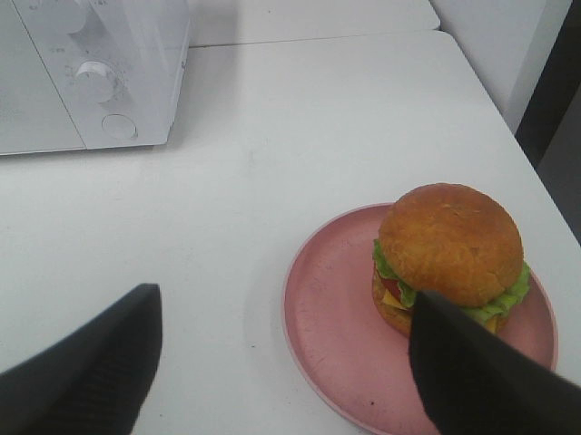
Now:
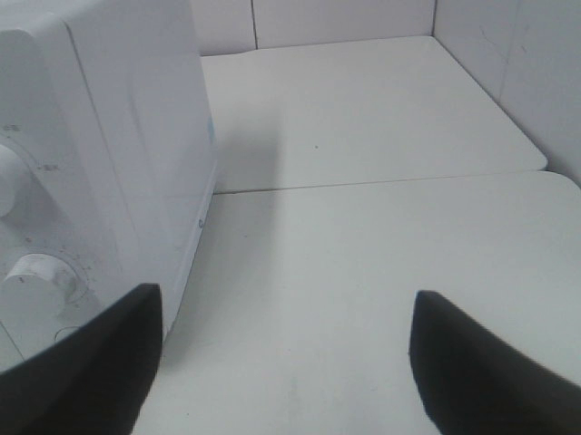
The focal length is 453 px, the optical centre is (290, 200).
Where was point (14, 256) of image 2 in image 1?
[78, 63]
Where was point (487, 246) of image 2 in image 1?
[381, 79]
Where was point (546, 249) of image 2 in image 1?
[418, 79]
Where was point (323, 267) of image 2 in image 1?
[271, 94]
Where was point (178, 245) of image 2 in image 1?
[170, 73]
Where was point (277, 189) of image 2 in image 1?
[237, 44]
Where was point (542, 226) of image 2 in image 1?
[420, 65]
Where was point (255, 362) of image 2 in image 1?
[227, 144]
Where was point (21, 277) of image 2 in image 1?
[87, 73]
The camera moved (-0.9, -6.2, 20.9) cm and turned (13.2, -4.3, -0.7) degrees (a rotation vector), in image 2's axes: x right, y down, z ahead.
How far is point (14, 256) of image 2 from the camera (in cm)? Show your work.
Match in image 1: (78, 63)
Lens distortion: small
Corrected for the turn = (78, 63) rotated by (-13.2, 4.3, 0.7) degrees = (127, 172)
Shift in x = 127 - 14 = 113 px
Pixels from centre = 127 - 290 = -163 px
Depth = (focal length * move right - pixels from centre * move ahead) / shift = (453 * (-0.9) - (-163) * 20.9) / 113 = (-407.7 - (-3406.7)) / 113 = 2999 / 113 = 26.5 cm
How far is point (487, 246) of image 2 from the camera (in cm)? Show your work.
Match in image 1: (381, 79)
Lens distortion: small
Corrected for the turn = (381, 79) rotated by (-13.2, 4.3, 0.7) degrees = (414, 186)
Shift in x = 414 - 487 = -73 px
Pixels from centre = 414 - 290 = 124 px
Depth = (focal length * move right - pixels from centre * move ahead) / shift = (453 * (-0.9) - 124 * 20.9) / (-73) = (-407.7 - 2591.6) / (-73) = -2999.3 / (-73) = 41.1 cm
